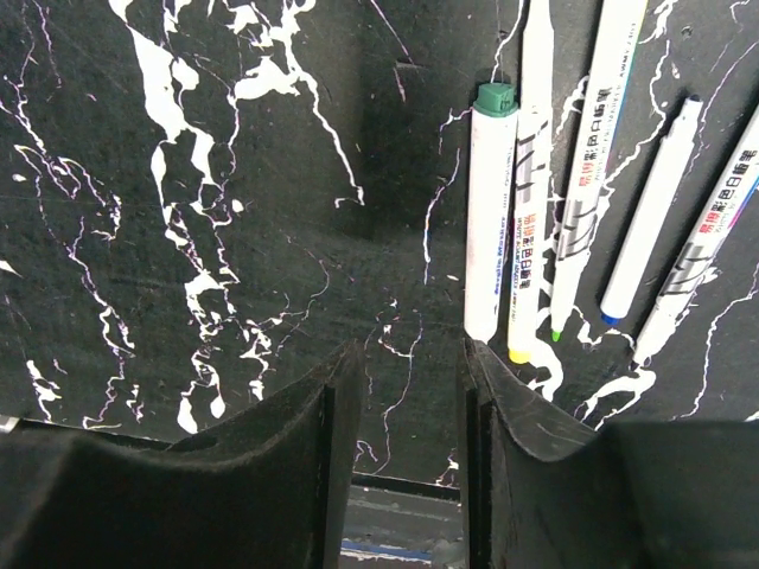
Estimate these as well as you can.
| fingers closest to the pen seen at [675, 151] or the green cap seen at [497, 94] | The green cap. |
